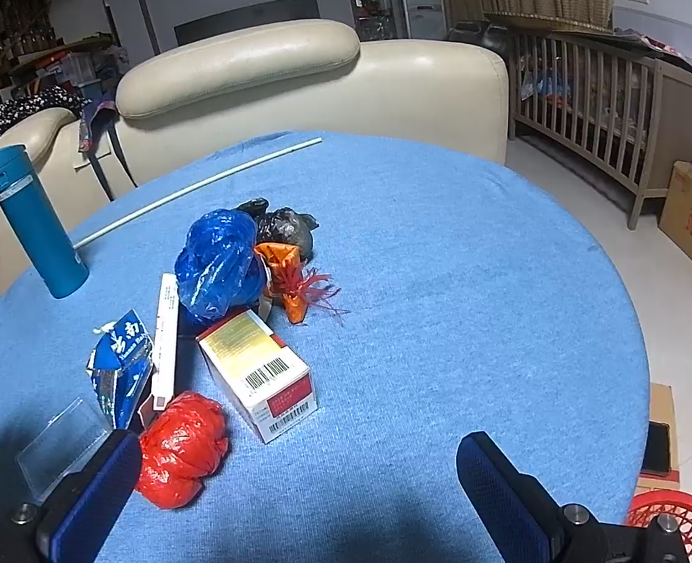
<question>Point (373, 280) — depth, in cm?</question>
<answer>36.5 cm</answer>
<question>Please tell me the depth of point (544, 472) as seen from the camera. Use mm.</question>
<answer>199 mm</answer>
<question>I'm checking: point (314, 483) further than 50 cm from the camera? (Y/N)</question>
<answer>N</answer>
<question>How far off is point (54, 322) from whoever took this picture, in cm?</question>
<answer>37.3 cm</answer>
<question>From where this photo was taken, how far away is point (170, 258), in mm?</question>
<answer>446 mm</answer>
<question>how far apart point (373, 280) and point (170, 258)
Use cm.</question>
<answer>26.2 cm</answer>
